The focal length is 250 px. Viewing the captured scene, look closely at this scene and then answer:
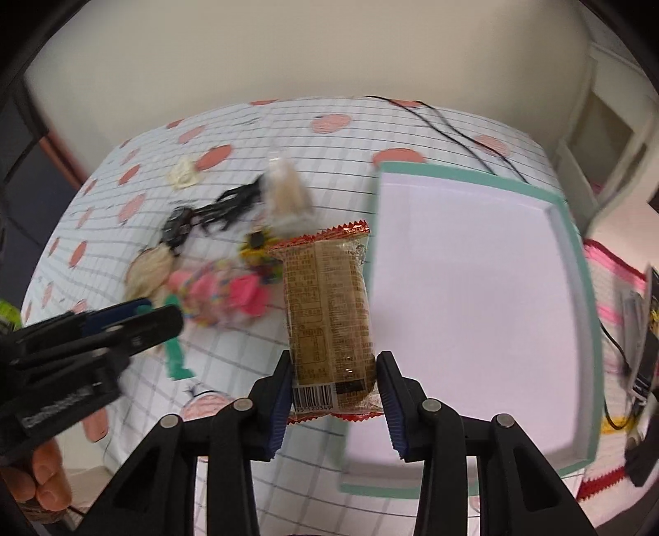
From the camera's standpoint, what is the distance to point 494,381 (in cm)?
16.3

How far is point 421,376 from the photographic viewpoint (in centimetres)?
17.5

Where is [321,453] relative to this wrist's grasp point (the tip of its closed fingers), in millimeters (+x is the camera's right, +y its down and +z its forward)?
(-10, 84, 32)

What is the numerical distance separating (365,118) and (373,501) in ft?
1.557

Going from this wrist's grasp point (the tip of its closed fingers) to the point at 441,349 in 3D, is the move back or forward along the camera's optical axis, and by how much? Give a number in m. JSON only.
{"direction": "forward", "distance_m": 0.052}

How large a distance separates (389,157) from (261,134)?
21.9 cm

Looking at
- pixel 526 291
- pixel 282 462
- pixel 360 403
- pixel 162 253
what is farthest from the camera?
pixel 162 253

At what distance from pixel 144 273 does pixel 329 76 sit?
48.5cm

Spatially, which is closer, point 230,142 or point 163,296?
point 163,296

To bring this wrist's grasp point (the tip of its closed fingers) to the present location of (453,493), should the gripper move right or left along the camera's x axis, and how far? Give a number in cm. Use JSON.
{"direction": "right", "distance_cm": 2.8}

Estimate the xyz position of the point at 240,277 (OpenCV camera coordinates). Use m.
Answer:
(-0.079, -0.012, 0.205)

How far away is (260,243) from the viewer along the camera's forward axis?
0.192 m

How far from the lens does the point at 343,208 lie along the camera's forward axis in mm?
254

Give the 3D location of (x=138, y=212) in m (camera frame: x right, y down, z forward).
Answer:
(-0.326, -0.130, 0.314)

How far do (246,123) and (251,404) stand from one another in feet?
1.573

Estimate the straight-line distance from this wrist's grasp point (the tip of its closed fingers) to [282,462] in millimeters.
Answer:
108

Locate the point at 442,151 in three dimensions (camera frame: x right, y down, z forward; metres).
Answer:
(0.148, -0.190, 0.285)

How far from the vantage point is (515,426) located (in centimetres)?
5.9

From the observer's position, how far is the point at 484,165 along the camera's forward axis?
268 mm

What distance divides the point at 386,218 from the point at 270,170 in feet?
0.391

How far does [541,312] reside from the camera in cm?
17.8

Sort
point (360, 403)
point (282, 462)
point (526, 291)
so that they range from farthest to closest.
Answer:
point (526, 291) > point (282, 462) > point (360, 403)

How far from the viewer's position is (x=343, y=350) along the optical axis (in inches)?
4.37

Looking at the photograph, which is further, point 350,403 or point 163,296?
point 163,296

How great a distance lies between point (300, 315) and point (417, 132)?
34.1 cm

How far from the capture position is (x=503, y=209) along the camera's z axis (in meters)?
0.228
